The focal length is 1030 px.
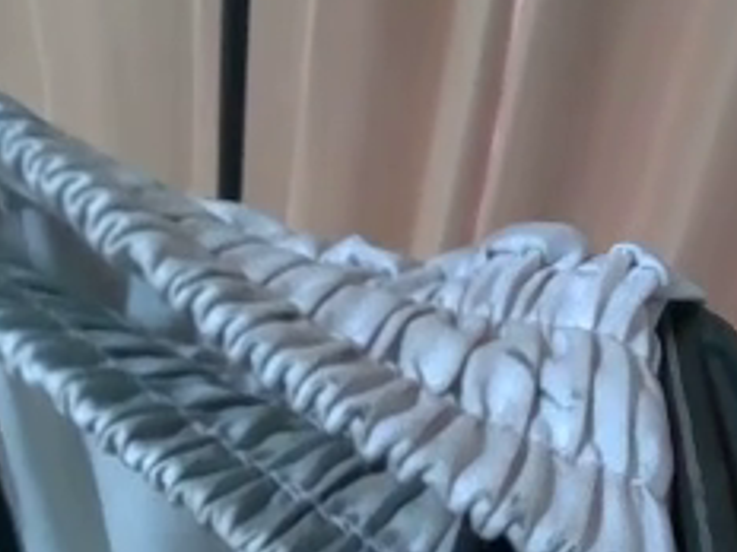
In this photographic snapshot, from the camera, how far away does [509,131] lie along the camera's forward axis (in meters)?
0.87

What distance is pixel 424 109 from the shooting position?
0.94m

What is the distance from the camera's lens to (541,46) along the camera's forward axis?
2.692 feet

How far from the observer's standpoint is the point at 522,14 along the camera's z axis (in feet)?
2.64

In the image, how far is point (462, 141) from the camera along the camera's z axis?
892 millimetres

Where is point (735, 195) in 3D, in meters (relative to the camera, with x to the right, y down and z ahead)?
(0.281, -0.063, 0.766)

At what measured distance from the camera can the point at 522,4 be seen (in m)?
0.80

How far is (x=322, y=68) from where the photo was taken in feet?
3.37

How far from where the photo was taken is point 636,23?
76.8 centimetres

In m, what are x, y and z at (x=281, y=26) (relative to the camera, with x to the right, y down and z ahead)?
(-0.074, -0.228, 1.008)

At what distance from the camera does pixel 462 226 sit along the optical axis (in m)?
0.95
